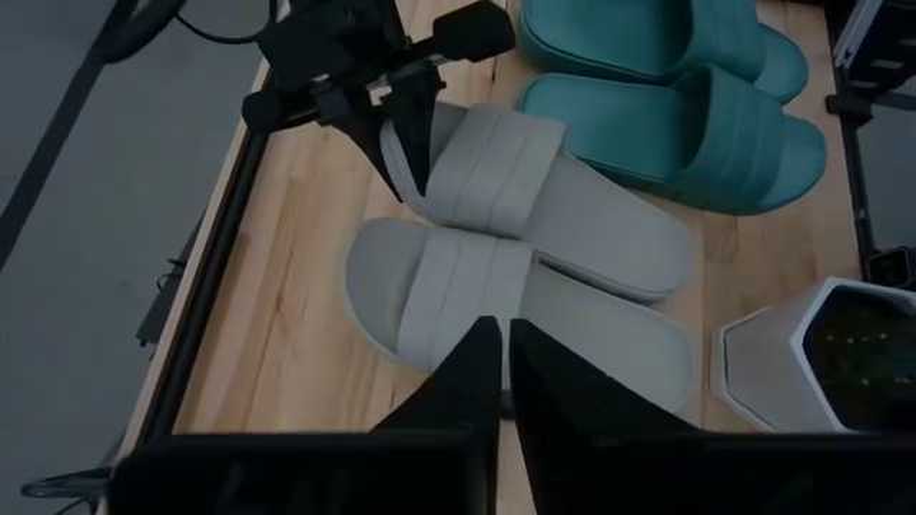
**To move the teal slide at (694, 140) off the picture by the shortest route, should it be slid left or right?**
Right

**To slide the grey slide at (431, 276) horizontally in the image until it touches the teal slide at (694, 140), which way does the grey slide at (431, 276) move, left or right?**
Right

